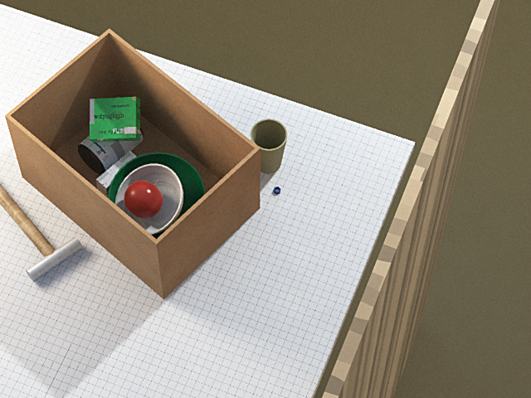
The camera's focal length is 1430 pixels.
Query: camera distance: the surface at (241, 50) less than the box at (114, 119)? Format: JSON
Result: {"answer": false}
Query: dist the cup at (270, 143) to the surface at (158, 289)? [centimetres] Format: JSON
Result: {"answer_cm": 37}
Query: what depth is the hammer at (38, 240) at
[centimetres] Format: JSON
Result: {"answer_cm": 265}
Query: What's the camera's distance to the cup at (270, 143)? [centimetres] Format: JSON
Result: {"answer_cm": 275}
